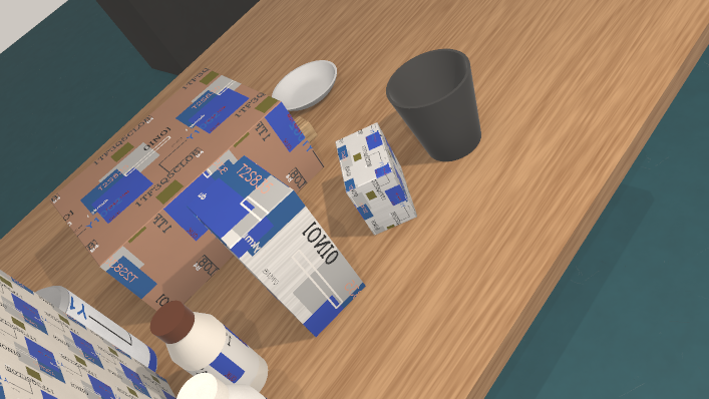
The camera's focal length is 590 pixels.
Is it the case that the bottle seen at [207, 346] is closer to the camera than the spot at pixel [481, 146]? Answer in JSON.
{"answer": true}
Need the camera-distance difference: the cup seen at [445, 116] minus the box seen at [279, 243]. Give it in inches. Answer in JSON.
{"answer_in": 3.3}
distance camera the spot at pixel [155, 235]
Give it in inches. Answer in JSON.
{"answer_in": 22.6}
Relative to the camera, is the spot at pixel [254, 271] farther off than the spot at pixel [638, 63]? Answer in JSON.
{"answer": false}
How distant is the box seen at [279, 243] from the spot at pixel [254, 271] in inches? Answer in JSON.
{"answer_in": 1.1}
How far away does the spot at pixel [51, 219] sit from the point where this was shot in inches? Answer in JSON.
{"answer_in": 33.7}
